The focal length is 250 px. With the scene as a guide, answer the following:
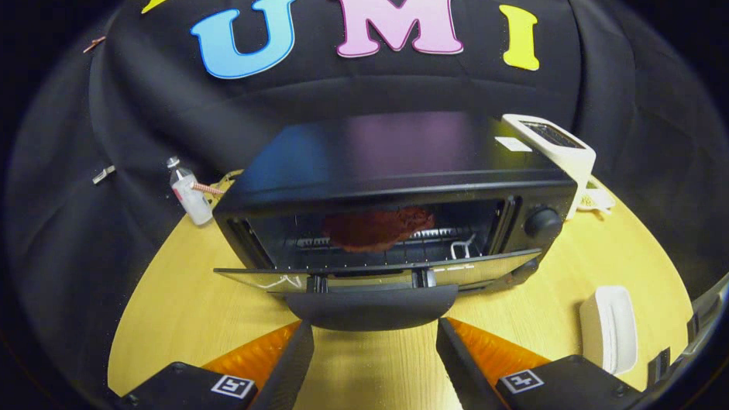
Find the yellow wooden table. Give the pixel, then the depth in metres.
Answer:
(370, 398), 0.178 metres

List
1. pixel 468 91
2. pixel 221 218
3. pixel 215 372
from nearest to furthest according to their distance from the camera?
1. pixel 215 372
2. pixel 221 218
3. pixel 468 91

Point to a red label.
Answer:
[177, 193]

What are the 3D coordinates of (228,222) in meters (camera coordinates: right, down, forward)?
(-0.110, 0.015, 0.185)

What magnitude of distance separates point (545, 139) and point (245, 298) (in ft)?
1.761

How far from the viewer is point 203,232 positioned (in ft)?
1.506

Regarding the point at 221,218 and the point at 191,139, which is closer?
the point at 221,218

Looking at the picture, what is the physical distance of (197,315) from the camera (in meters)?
0.282

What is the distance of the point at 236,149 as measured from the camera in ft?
2.428

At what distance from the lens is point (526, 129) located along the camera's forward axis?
359 millimetres

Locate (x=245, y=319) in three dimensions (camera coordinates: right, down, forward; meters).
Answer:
(-0.159, 0.169, 0.275)

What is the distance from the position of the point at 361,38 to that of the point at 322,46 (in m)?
0.112

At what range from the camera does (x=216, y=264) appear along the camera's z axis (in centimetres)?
37.2

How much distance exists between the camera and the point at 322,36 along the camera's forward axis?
565mm

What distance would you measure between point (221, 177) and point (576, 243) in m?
0.992

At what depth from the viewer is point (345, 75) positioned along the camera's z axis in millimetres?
648

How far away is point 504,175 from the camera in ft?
0.580

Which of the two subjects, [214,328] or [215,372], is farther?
[214,328]

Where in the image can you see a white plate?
(609, 329)

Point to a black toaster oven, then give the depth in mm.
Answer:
(401, 166), 202 mm

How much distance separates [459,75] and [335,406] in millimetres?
908
